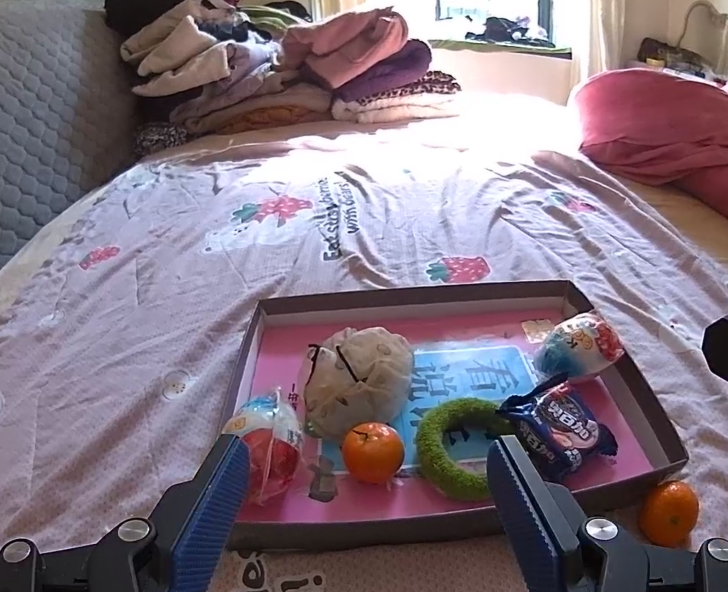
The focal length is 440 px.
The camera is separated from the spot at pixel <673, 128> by 0.652 meters.
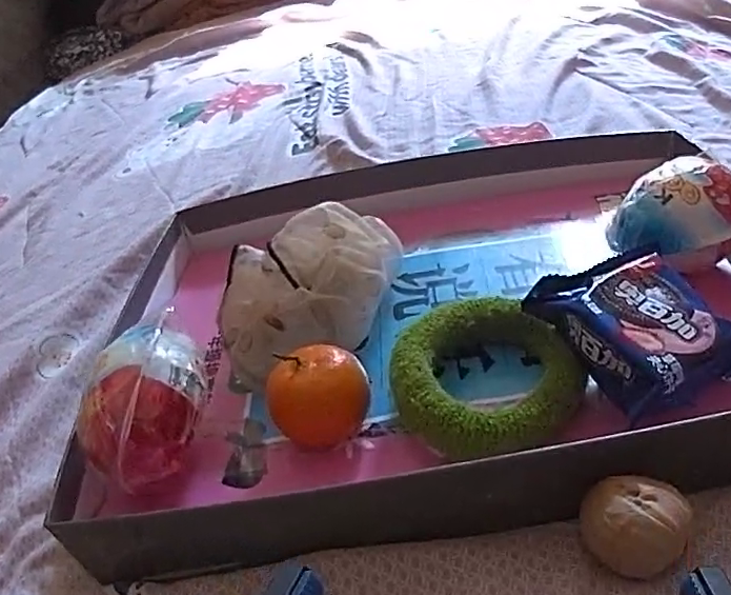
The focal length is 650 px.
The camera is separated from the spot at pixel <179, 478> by 0.242 meters.
